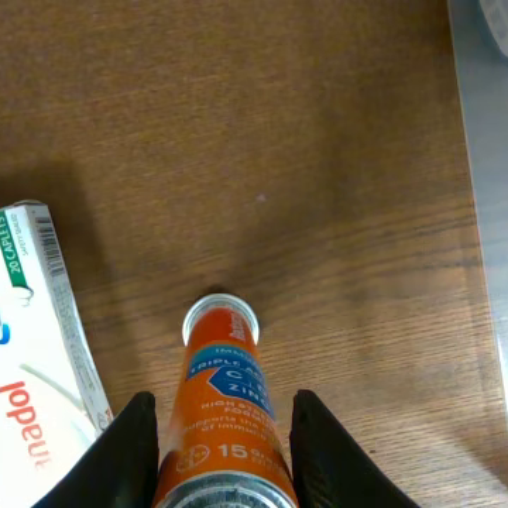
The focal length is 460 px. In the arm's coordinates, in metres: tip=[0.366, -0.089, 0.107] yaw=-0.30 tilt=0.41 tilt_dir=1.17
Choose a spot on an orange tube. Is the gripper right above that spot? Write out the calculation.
Orange tube: pixel (223, 466)
Spot straight below the gripper: (225, 417)
Error right in the image: about -0.001 m
Error up in the image: about 0.000 m
Image right, in the arm's axes = (cos(yaw), sin(yaw)) = (cos(-0.30), sin(-0.30)) = (0.955, -0.296)
Image up, in the arm's axes = (-sin(yaw), cos(yaw)) = (0.296, 0.955)
Move = error right * image right + error up * image up = -0.001 * (0.955, -0.296) + 0.000 * (0.296, 0.955) = (-0.001, 0.000) m
Target = tip + move = (0.366, -0.089) + (-0.001, 0.000) = (0.365, -0.089) m
Distance to move = sqrt((-0.001)^2 + 0.000^2) = 0.001 m
Lined up (within 0.02 m)? 0.001 < 0.02, so yes
